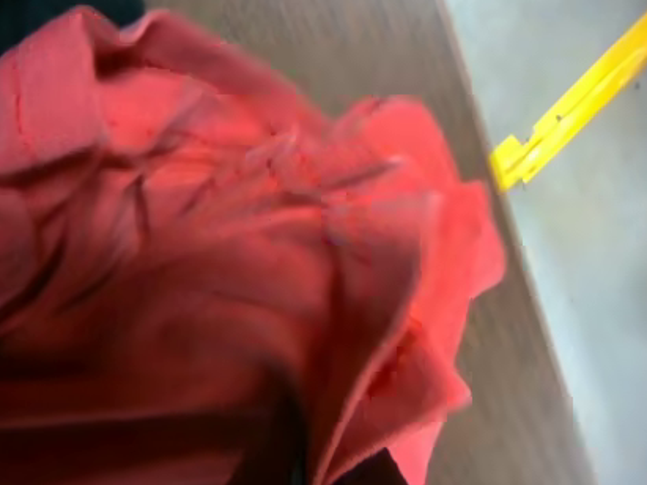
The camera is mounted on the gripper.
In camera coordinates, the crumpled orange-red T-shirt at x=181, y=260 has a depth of 0.11 metres.
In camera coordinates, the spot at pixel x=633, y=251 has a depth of 1.10 metres.
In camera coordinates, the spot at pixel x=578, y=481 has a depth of 0.18 metres.
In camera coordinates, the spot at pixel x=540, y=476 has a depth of 0.18 metres.
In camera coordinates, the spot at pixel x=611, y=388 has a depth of 1.20 metres.
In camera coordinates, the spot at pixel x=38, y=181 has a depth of 0.10 metres.
